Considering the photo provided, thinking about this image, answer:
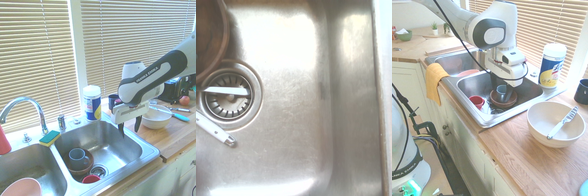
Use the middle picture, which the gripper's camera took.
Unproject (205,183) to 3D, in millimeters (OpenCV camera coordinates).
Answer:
(-137, 133, 387)

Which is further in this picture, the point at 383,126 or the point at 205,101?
the point at 205,101

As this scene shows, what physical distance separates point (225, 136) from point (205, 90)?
8.0 cm

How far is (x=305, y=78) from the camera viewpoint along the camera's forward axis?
397 millimetres

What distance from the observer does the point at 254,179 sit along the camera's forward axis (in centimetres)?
38.8

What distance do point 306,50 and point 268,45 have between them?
6.2 centimetres

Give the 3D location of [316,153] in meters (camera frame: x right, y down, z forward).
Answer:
(0.036, 0.088, 0.393)

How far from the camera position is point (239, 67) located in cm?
39.6

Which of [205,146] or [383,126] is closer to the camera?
[383,126]

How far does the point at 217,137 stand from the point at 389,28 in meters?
0.29

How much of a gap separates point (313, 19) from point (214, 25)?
0.16 meters

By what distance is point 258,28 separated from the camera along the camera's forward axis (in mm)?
398

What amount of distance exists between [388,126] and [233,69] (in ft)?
0.88

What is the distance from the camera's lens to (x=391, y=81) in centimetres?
20.6

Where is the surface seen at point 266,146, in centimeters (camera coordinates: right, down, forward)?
(-4.4, 7.7, 39.1)

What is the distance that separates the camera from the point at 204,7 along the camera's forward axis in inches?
15.37

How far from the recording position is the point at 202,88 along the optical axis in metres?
0.39

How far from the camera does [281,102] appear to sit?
0.40 meters

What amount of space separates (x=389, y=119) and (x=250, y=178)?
10.15 inches

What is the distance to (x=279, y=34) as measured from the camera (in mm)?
399

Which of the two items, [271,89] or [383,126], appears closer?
[383,126]
